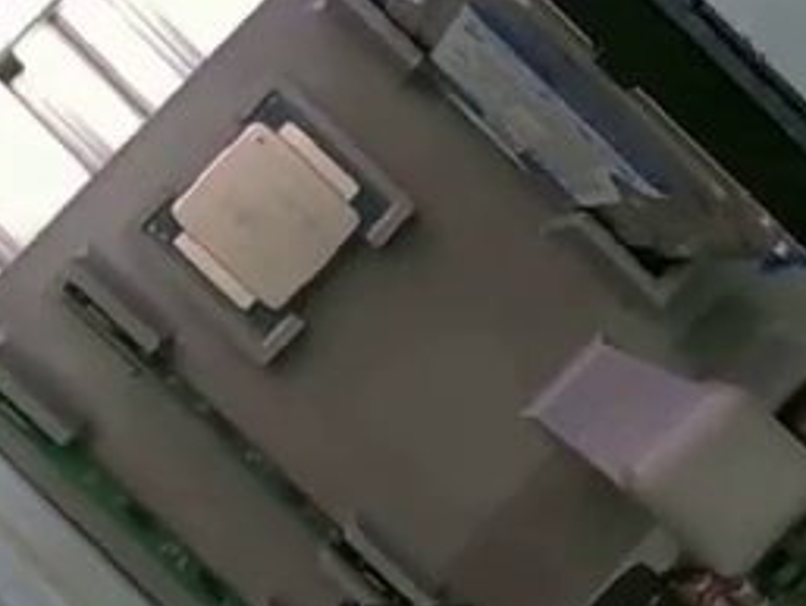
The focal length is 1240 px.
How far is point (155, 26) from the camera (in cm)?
37.6
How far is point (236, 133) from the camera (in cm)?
36.6
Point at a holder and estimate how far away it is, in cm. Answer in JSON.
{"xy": [396, 406], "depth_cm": 37.0}
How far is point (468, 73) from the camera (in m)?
0.317
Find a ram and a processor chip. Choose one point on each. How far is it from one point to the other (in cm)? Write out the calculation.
Ram: at (139, 513), depth ≈ 35.7 cm
Processor chip: at (265, 208), depth ≈ 35.4 cm
Gap across the image ≈ 9.5 cm
Depth gap = 35.7 − 35.4 = 0.3 cm
Total distance = √(gap across the image² + depth gap²) = √(9.5² + 0.3²) = 9.5 cm
